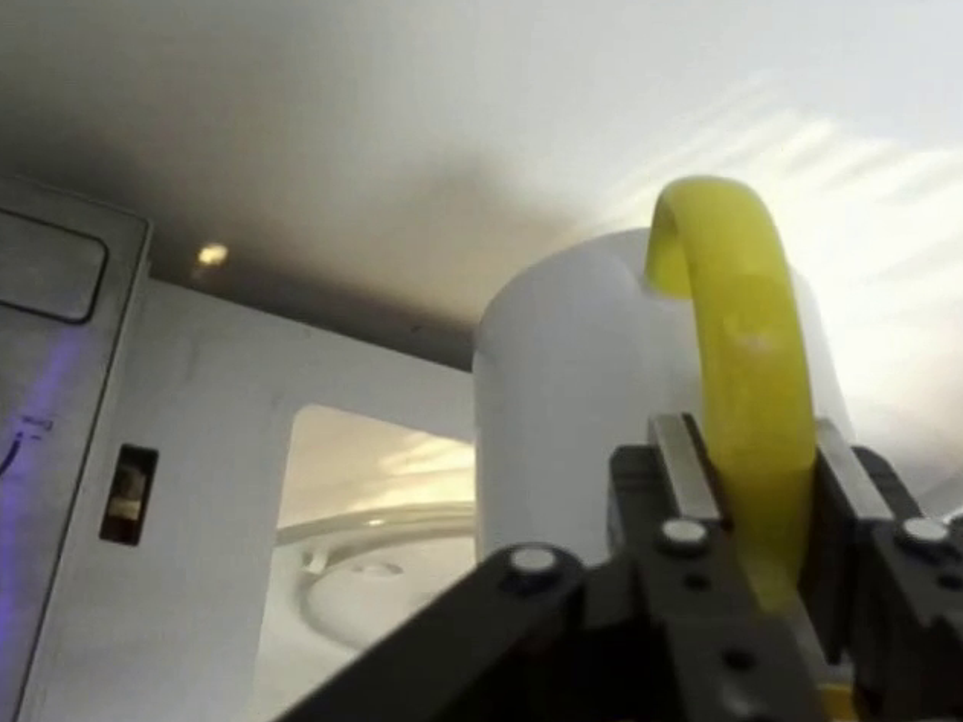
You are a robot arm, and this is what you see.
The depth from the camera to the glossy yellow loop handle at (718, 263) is 17 centimetres.
